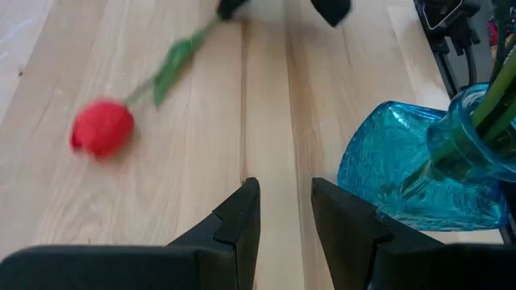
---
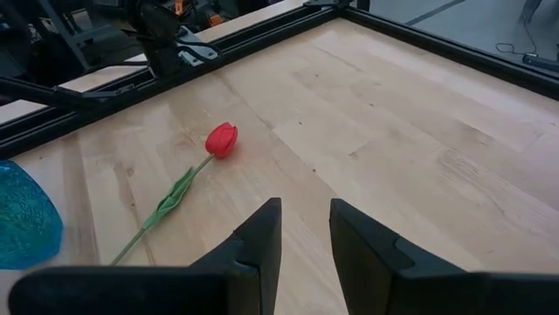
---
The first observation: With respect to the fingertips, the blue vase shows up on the right side of the frame.
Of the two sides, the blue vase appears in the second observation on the left.
